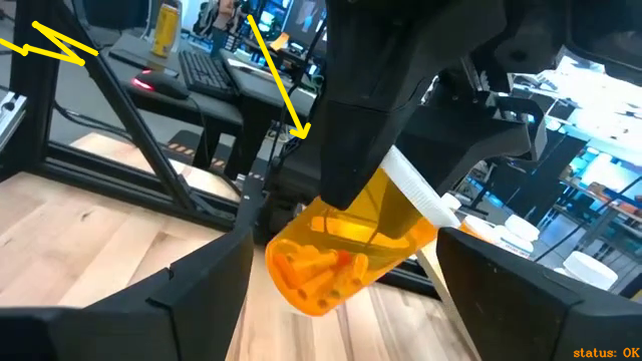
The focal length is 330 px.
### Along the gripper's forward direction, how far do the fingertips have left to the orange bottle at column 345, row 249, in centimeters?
1.5 centimeters

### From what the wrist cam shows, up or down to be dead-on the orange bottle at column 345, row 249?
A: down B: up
A

